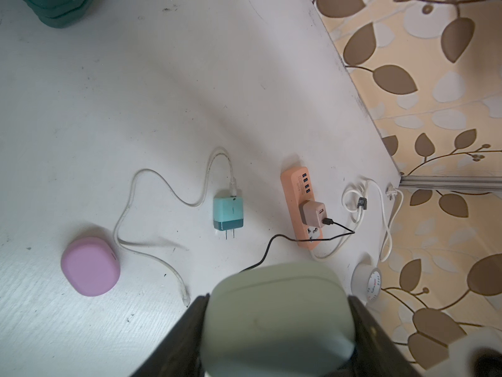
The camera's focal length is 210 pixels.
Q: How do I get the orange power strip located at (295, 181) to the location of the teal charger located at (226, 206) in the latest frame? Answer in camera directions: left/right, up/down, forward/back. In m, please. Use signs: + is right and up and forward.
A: -0.109, -0.036, -0.084
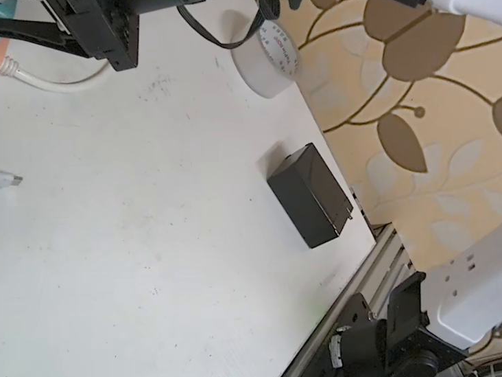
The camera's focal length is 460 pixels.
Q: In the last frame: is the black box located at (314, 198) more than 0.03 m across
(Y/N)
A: Y
